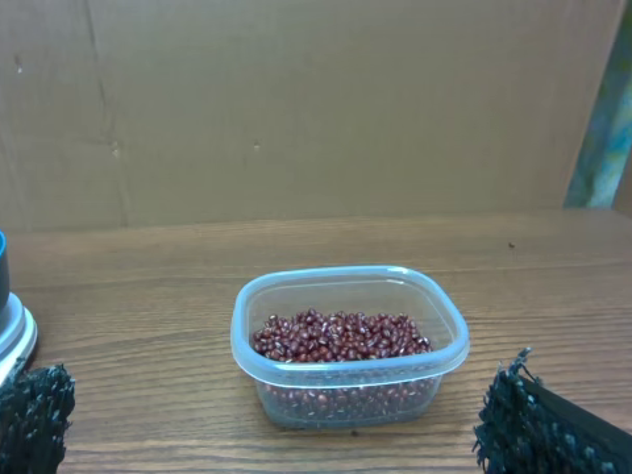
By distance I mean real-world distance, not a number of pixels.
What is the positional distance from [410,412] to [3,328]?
32.3 centimetres

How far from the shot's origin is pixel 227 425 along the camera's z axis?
0.30 meters

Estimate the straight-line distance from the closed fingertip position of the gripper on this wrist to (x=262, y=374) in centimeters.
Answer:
17.1

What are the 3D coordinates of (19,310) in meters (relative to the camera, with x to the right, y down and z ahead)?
(-0.261, 0.064, 0.354)

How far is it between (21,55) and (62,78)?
0.05 meters

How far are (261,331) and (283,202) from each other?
313mm

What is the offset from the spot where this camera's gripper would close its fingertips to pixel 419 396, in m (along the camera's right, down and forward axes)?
(0.076, 0.072, 0.195)

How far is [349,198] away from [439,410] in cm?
36.3

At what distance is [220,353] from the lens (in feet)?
1.21

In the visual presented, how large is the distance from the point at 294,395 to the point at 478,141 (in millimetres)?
485

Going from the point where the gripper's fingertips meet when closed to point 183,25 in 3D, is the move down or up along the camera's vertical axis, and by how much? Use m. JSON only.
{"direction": "up", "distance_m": 0.292}

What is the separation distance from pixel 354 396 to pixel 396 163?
0.41 m

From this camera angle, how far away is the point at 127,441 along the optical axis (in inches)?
11.27

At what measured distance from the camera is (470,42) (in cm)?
56.1

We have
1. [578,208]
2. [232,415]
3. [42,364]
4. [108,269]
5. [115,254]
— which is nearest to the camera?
[232,415]

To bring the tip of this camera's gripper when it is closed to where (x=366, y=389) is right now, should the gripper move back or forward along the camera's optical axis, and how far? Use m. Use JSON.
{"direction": "forward", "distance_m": 0.179}

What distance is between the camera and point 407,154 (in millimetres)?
615

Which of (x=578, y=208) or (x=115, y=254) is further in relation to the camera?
(x=578, y=208)

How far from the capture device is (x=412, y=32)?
1.789 ft

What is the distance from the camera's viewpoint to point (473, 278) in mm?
488

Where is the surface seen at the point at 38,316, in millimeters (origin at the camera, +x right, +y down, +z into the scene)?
(-280, 81, 409)

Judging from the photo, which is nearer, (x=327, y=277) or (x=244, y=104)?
(x=327, y=277)

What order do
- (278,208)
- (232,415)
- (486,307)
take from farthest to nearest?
(278,208)
(486,307)
(232,415)

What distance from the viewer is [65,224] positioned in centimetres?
59.2

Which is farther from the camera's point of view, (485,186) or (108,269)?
(485,186)

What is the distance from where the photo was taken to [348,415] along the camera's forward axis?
290mm

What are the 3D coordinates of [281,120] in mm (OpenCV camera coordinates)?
(-47, -156, 572)
